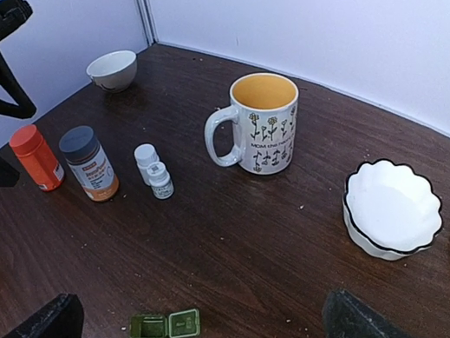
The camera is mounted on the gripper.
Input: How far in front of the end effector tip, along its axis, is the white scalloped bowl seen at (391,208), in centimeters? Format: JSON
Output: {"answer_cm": 21.3}
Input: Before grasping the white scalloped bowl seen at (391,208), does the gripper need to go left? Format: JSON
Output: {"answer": false}
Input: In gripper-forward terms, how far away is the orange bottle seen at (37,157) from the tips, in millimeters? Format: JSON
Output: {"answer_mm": 307}
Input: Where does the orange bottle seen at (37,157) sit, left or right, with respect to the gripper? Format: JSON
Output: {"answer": "left"}
